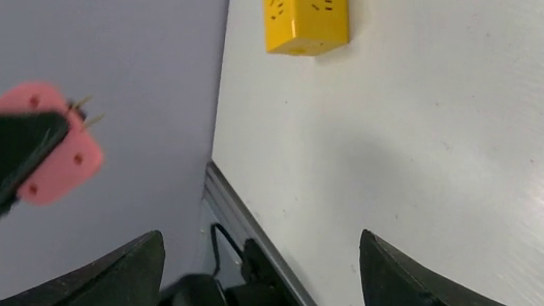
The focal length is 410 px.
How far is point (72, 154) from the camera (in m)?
0.247
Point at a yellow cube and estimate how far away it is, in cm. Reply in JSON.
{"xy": [306, 16], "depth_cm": 34.9}
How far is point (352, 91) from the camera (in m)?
0.379
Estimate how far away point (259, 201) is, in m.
0.576
